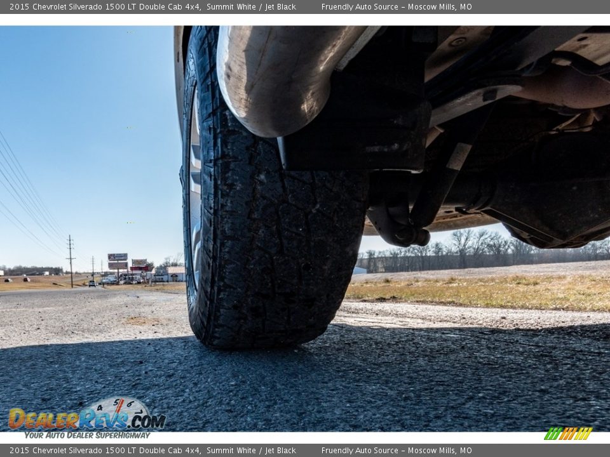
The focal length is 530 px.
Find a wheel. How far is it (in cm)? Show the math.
Pixel: (257, 225)
Endpoints: (194, 30), (298, 342)
Apparent span = √((298 - 194)² + (342 - 30)²) = 329 px
Actual span ≈ 62.0 cm
Distance = focal length × actual span / apparent span = 530 × 62.0 / 329 = 99.9 cm
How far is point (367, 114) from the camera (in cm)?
74.1
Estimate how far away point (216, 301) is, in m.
1.021
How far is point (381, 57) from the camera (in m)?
0.742
